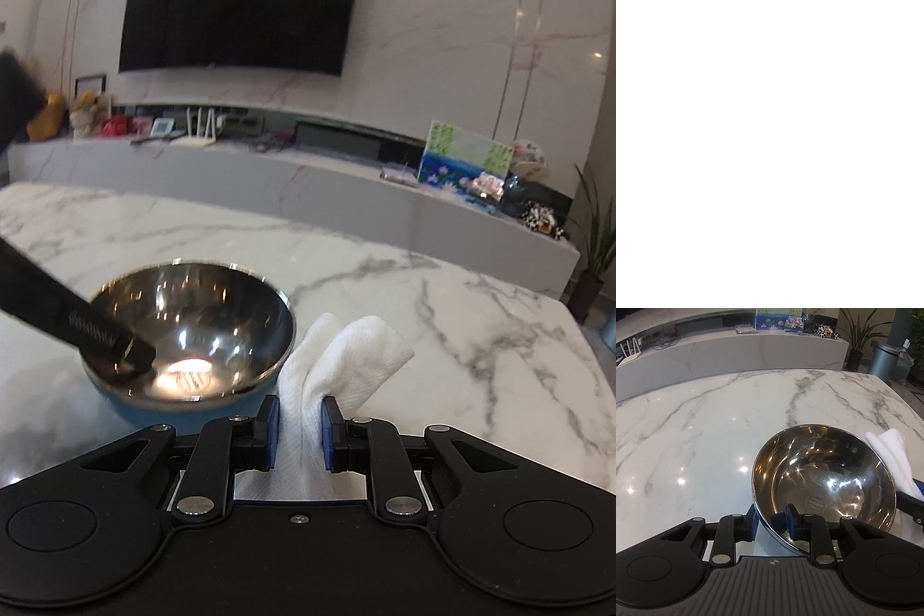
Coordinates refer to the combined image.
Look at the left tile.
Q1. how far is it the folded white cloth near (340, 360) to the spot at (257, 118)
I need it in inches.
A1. 64.8

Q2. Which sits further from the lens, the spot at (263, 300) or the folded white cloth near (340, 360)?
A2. spot at (263, 300)

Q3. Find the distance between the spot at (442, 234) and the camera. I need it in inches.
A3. 51.9

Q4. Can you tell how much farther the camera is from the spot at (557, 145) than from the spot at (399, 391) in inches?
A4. 35.7

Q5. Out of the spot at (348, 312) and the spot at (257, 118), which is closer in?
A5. spot at (348, 312)

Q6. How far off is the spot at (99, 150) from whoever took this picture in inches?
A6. 57.1

